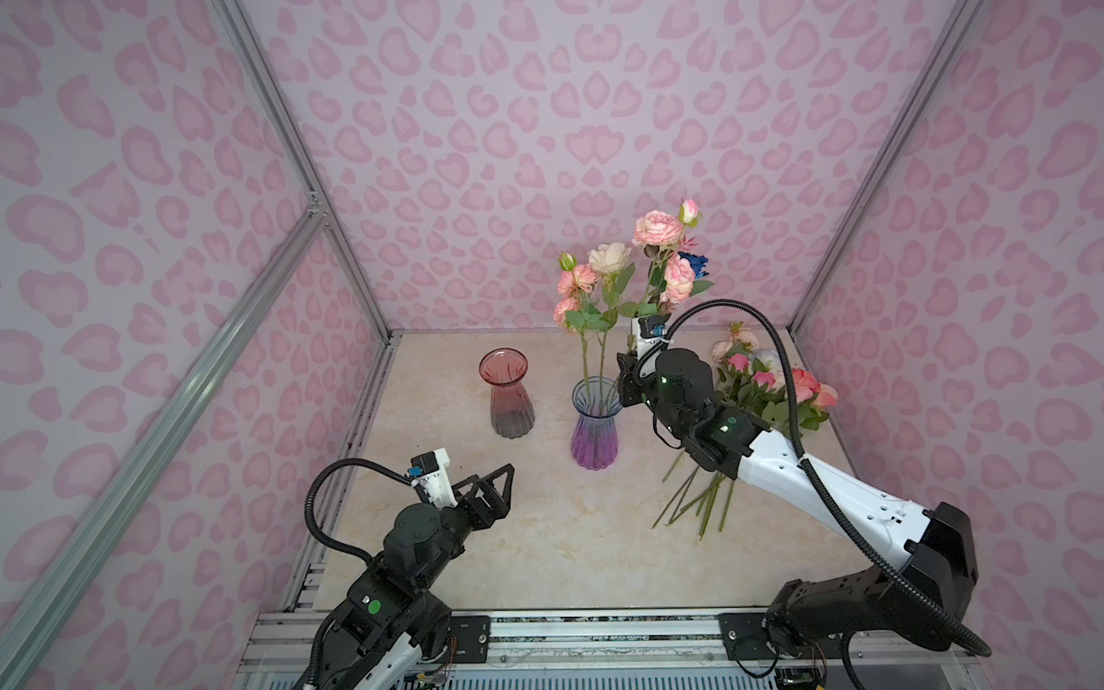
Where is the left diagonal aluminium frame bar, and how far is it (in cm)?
(276, 273), 78.6 cm
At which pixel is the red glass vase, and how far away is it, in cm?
(512, 415), 93.9 cm
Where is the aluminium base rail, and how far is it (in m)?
(264, 640), 0.778 m
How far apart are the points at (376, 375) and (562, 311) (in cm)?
68.2
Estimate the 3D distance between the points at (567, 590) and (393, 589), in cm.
35.5
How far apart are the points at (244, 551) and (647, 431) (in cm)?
81.9
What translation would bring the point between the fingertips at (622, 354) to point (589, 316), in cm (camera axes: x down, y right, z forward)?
-6.7, -5.9, -0.3
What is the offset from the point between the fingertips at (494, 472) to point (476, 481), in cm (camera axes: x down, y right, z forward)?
-0.9, -1.0, -9.2
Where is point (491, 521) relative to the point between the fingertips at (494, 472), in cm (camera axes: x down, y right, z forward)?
5.1, 1.2, -9.6
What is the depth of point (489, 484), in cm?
64.6
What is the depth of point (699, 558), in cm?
84.4
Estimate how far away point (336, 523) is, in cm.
90.5
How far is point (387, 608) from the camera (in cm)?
53.3
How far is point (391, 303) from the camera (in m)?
1.20
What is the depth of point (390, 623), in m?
0.52
